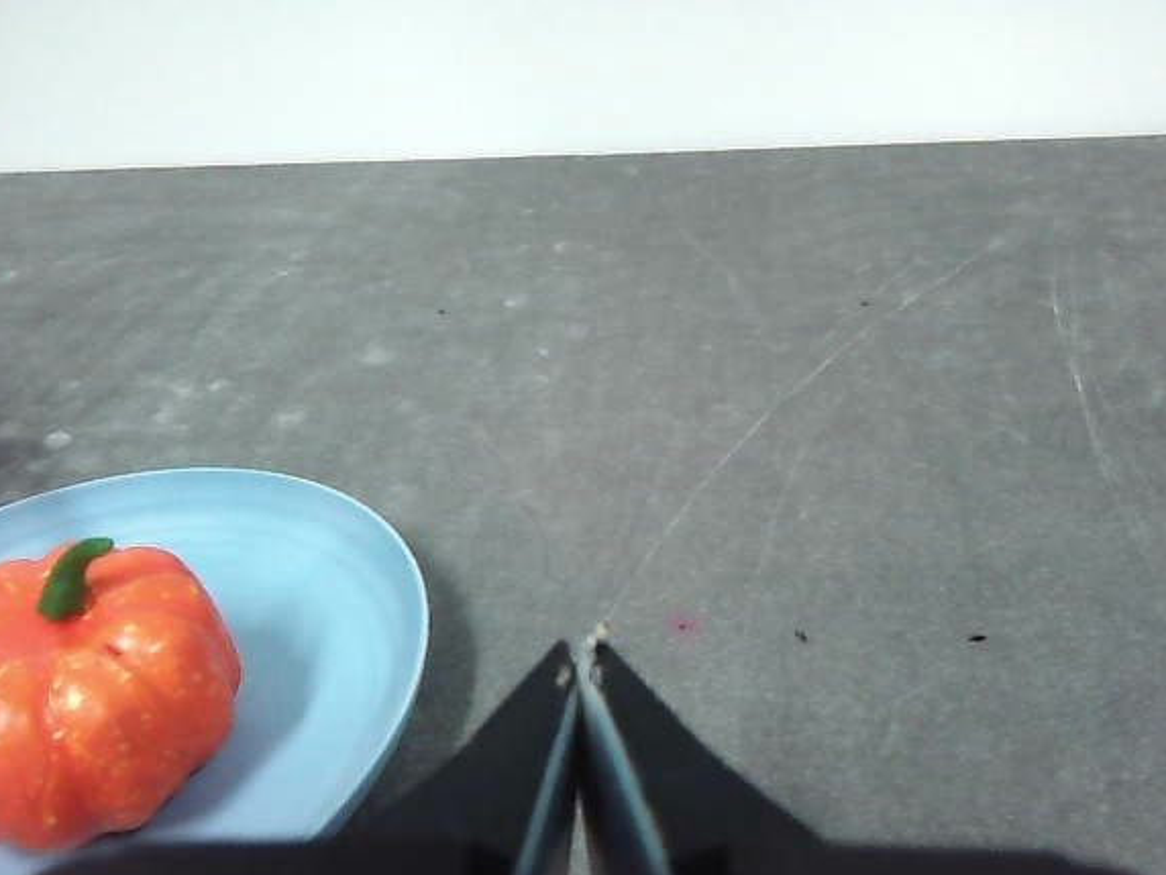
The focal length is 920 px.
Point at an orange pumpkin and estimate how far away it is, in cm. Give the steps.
Position in the image: (78, 678)
Endpoints: (77, 545), (77, 843)
Span in pixels = 843 - 545 = 298 px
Actual span ≈ 7.1 cm
Distance = focal length · actual span / span in pixels = 920 · 7.1 / 298 = 21.9 cm
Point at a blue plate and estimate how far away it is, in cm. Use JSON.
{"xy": [312, 582], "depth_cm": 31.5}
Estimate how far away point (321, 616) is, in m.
0.304
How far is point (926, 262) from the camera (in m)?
0.518
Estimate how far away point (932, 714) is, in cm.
26.1
